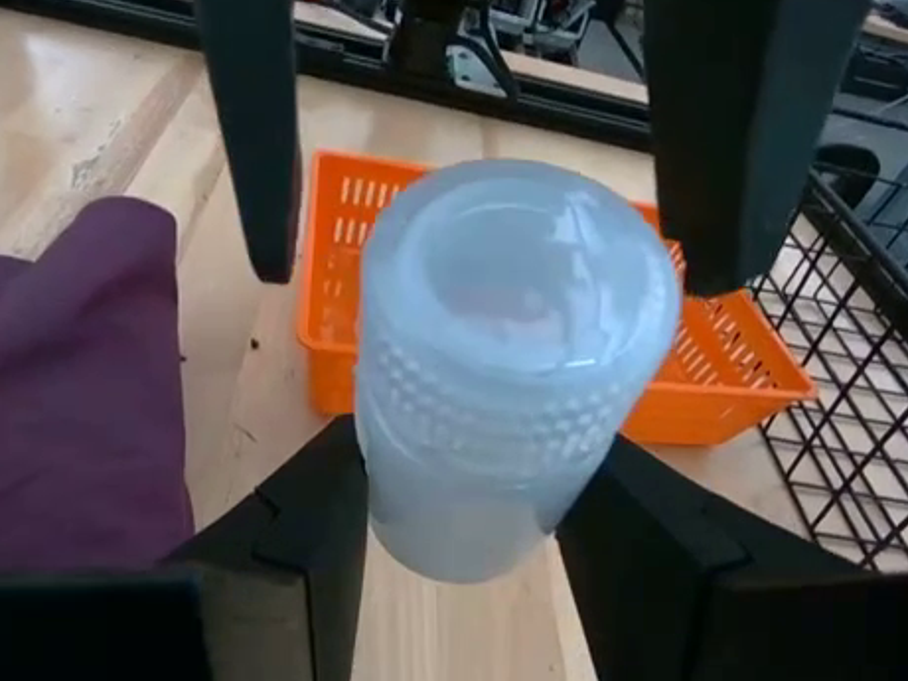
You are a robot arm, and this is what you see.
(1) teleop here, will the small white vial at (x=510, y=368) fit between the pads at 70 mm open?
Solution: Yes.
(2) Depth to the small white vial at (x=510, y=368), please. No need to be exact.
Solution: I'd say 59 mm.
